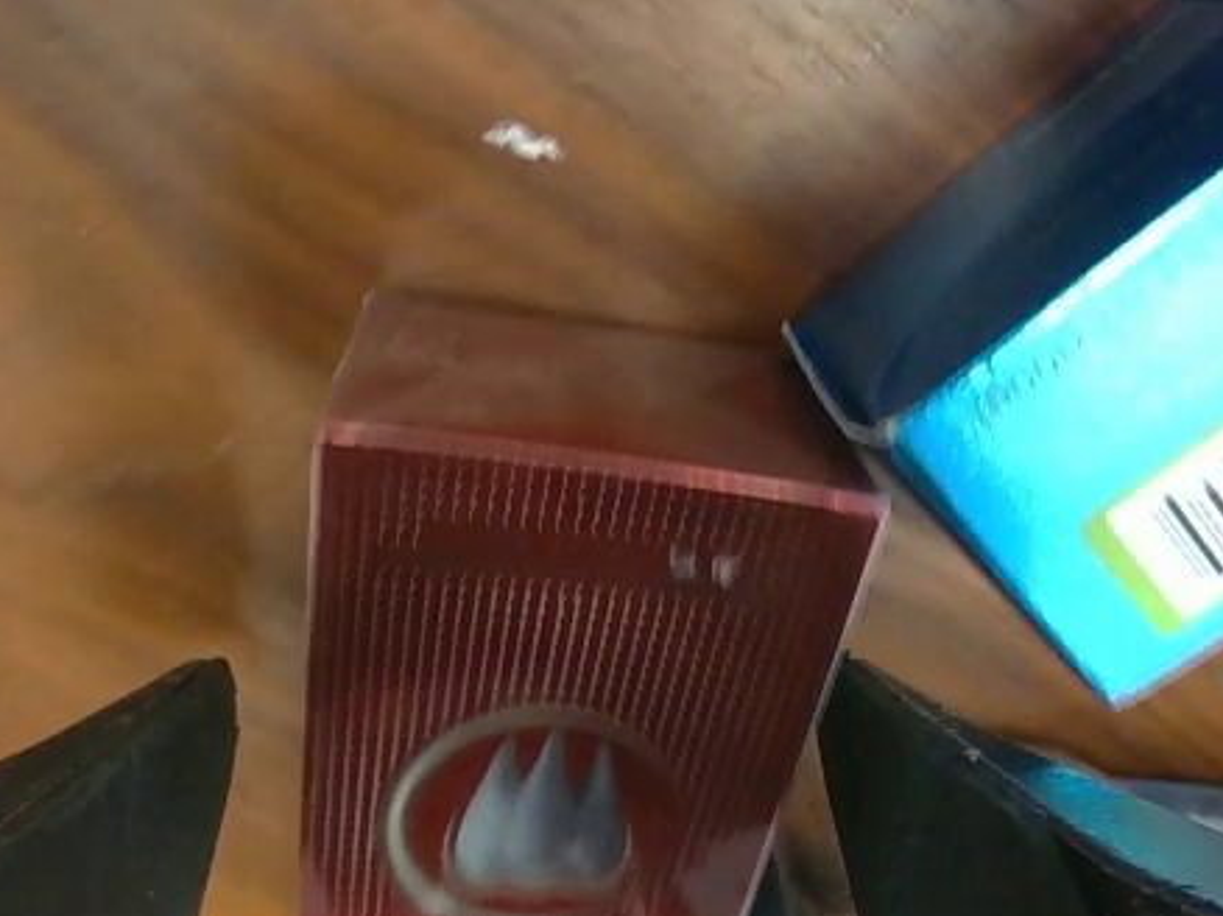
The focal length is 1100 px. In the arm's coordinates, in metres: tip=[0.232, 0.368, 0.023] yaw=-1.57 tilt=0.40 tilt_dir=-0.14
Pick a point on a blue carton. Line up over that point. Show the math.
Blue carton: at (1154, 451)
Where the gripper would land: (522, 682)
Offset right in the image ≈ 0.061 m
Offset up in the image ≈ 0.044 m
Image right, in the arm's axes = (cos(yaw), sin(yaw)) = (cos(-1.57), sin(-1.57)) = (0.001, -1.000)
Image up, in the arm's axes = (-sin(yaw), cos(yaw)) = (1.000, 0.001)
Move = offset right × image right + offset up × image up = 0.061 × (0.001, -1.000) + 0.044 × (1.000, 0.001) = (0.044, -0.061) m
Target = tip + move = (0.232, 0.368) + (0.044, -0.061) = (0.276, 0.307) m
Distance to move = √(0.044² + (-0.061)²) = 0.075 m
Lined up already (within 0.02 m)? 0.075 ≥ 0.02, so no
